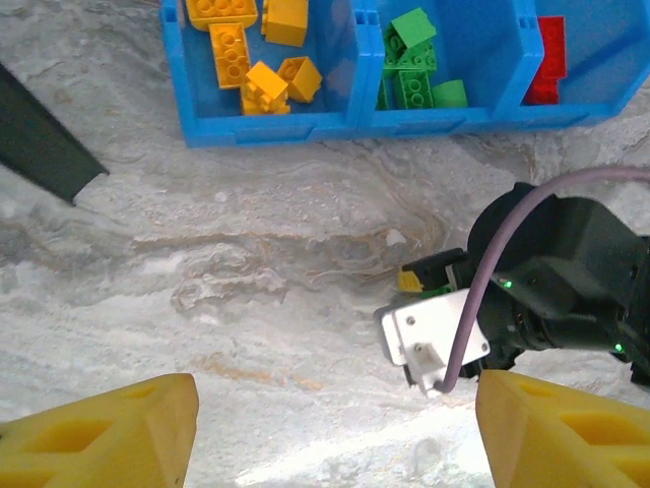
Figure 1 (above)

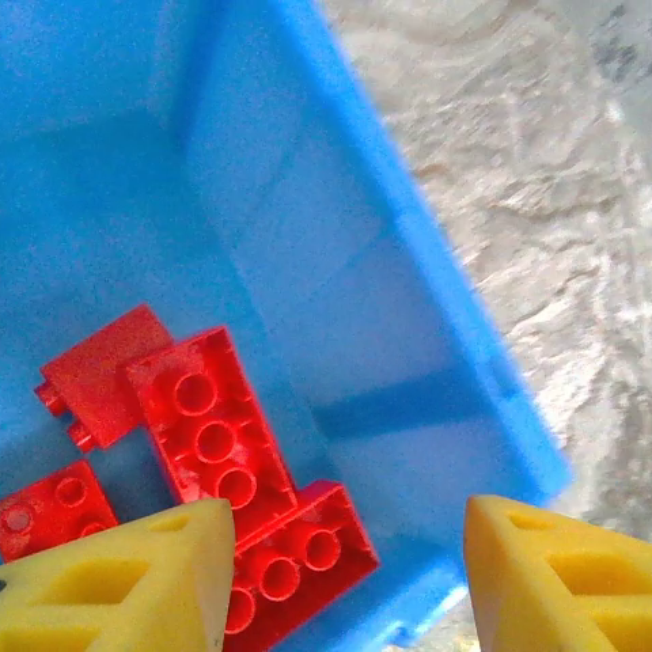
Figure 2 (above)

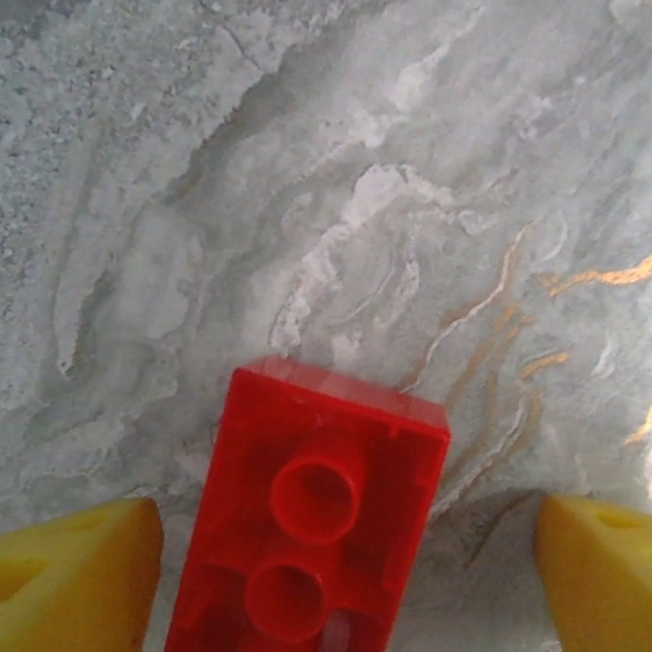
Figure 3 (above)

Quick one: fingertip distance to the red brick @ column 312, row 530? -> 0.019 m.
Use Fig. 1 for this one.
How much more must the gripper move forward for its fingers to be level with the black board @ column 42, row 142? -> 0.192 m.
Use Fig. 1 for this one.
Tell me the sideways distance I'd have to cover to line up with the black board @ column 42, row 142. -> 0.193 m to the left.
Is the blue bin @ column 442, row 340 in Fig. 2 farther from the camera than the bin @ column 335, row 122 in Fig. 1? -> No.
